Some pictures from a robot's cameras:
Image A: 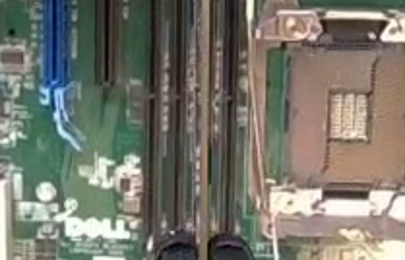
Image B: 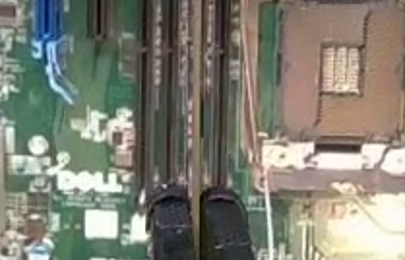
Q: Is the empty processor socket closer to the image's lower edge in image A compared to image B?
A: Yes
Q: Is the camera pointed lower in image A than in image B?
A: No
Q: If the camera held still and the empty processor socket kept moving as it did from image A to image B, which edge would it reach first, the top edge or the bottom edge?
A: The top edge
